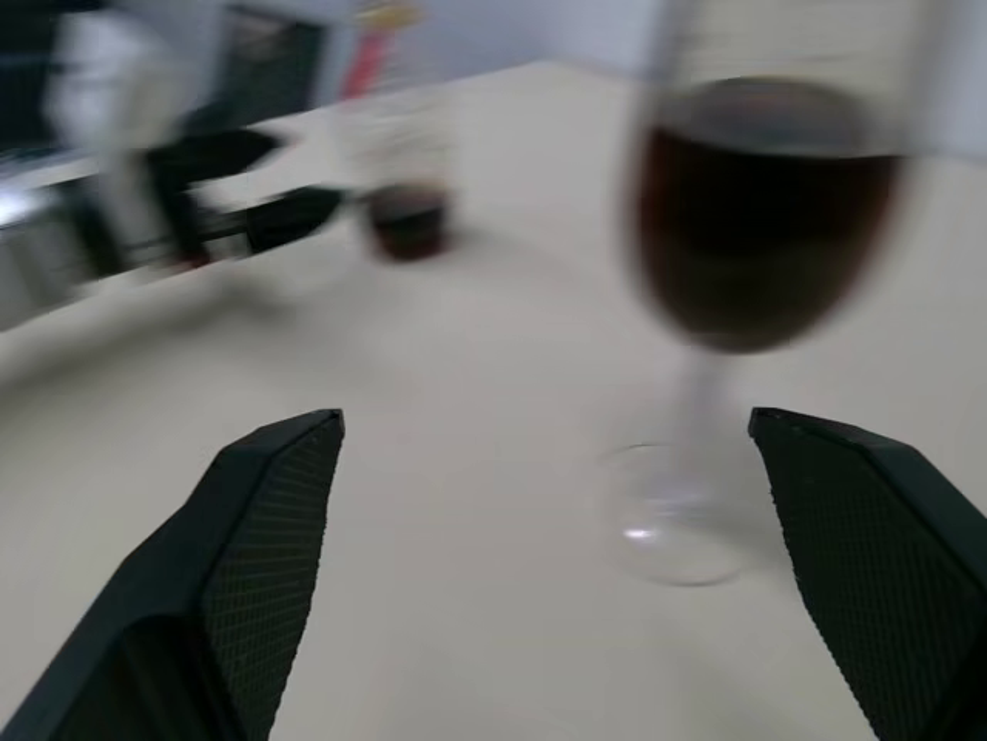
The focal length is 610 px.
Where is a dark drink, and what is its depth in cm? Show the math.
Location: (406, 215)
Edges: (367, 222), (446, 222)
Span in pixels = 446 − 367 = 79 px
Physical span ≈ 5.1 cm
Depth = focal length × physical span ÷ span in pixels = 610 × 5.1 ÷ 79 = 39.4 cm
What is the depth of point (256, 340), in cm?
33.7
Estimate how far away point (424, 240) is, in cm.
39.6
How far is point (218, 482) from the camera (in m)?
0.069
